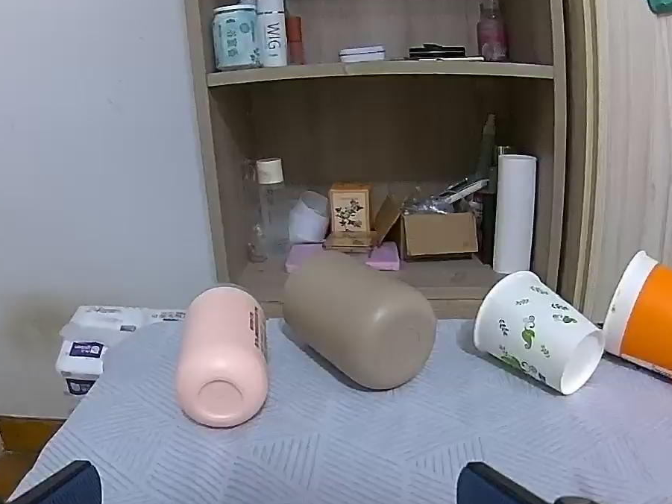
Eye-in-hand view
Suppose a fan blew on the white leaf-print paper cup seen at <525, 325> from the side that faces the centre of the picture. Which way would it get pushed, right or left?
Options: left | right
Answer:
right
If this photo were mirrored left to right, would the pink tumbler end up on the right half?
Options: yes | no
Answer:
yes
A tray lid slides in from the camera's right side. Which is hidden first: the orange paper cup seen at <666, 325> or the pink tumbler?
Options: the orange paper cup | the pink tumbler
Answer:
the orange paper cup
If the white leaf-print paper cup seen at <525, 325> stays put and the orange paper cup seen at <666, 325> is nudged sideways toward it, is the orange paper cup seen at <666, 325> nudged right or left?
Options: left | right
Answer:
left
